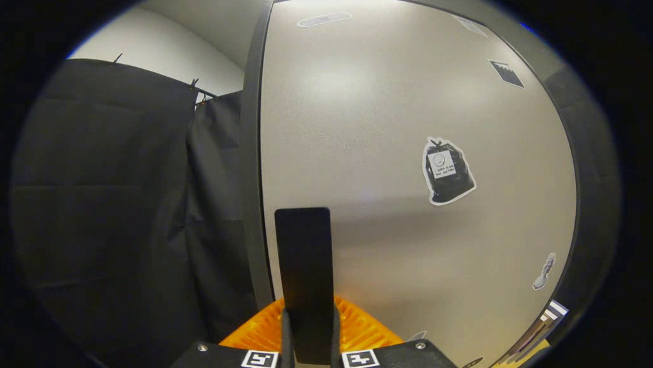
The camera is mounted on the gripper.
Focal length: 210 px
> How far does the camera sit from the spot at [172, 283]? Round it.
Roughly 68 centimetres.
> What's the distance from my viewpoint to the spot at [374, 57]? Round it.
Roughly 15 centimetres.
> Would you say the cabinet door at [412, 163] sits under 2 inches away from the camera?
No.
